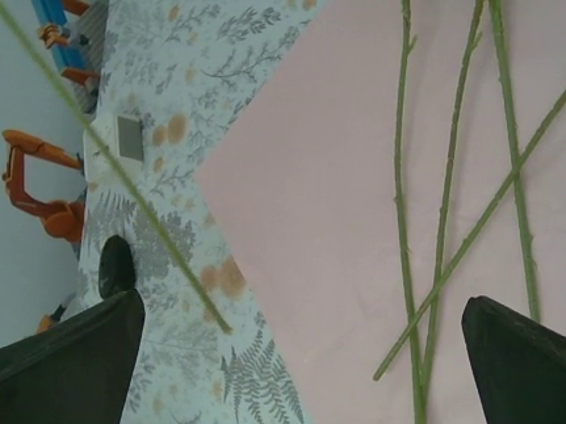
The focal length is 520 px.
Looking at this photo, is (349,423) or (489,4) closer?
(489,4)

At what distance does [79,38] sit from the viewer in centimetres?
87.8

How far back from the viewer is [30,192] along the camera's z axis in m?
0.82

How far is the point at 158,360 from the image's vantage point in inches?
24.74

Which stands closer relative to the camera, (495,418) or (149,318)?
(495,418)

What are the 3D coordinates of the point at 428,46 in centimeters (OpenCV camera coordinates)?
(11.8, -13.3, 41.8)

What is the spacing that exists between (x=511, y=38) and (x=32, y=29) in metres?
0.73

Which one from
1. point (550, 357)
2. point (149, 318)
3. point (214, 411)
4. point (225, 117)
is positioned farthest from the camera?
point (149, 318)

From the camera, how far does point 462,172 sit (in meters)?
0.38

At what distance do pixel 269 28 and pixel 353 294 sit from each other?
0.993ft

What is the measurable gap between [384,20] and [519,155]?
179 mm

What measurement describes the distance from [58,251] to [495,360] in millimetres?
844

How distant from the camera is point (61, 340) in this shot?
105mm

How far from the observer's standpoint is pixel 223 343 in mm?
546

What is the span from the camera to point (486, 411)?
0.13 m

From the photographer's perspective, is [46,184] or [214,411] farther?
[46,184]

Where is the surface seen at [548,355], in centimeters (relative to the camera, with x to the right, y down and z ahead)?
(5.0, 2.7, 9.4)

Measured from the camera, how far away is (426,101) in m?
0.41

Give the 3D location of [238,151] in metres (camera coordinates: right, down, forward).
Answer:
(-0.048, -0.065, 0.571)

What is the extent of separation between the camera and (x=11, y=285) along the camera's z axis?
80.4cm

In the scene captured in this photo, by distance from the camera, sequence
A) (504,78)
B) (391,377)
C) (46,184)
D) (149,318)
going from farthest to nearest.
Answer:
(46,184) > (149,318) > (391,377) > (504,78)

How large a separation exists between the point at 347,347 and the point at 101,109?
577mm

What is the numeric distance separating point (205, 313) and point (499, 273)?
333 mm
